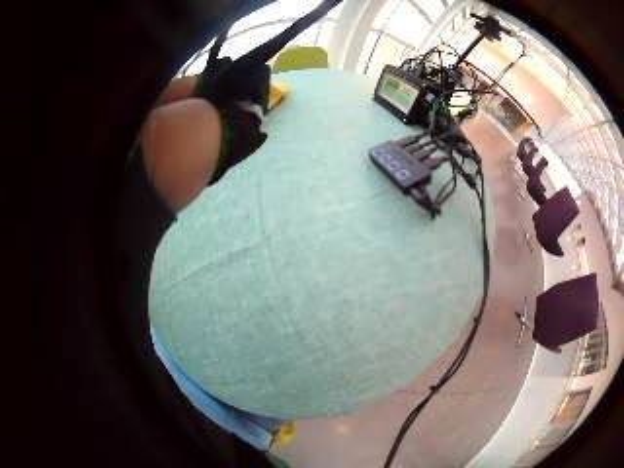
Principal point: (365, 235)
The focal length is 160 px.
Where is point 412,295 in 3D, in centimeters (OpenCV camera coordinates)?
(4.8, 6.1, 15.3)

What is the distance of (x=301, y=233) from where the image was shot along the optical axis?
0.488 ft

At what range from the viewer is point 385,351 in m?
0.13

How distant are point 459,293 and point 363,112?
13.13 inches

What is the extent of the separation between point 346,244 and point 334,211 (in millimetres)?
37

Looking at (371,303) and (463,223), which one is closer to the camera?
(371,303)

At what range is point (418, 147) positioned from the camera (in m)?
0.18

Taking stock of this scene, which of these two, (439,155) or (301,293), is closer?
(301,293)

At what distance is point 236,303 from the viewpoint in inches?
4.30

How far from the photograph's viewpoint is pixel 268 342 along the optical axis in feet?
0.34

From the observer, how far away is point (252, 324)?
0.11 meters

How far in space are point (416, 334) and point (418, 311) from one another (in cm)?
2.5

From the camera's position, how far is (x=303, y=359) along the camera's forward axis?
0.358ft

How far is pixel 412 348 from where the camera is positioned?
0.436 ft

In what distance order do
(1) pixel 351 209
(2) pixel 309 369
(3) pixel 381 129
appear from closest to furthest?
(2) pixel 309 369
(1) pixel 351 209
(3) pixel 381 129

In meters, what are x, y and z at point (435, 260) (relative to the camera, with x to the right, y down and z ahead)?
(0.081, 0.028, 0.172)

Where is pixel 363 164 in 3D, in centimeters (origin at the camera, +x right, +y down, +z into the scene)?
(-0.3, -9.1, 19.2)

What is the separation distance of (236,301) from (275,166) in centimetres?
15.6

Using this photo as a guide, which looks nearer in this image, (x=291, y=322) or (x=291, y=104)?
(x=291, y=322)

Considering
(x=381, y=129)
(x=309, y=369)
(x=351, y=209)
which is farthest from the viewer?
(x=381, y=129)

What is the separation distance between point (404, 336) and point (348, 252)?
0.10 metres

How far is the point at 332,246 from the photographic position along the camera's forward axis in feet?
0.50

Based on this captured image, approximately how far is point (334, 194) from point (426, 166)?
10.9 cm
